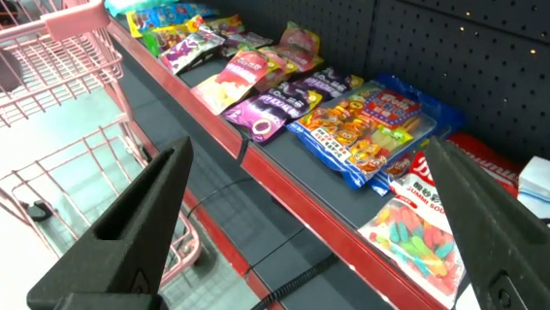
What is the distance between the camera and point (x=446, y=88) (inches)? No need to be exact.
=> 21
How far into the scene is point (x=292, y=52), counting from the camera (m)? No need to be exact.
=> 0.73
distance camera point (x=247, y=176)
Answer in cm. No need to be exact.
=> 103
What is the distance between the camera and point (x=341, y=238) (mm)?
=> 418
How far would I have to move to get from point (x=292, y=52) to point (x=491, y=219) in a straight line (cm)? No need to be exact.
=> 69
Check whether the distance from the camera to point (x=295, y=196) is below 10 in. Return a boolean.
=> false
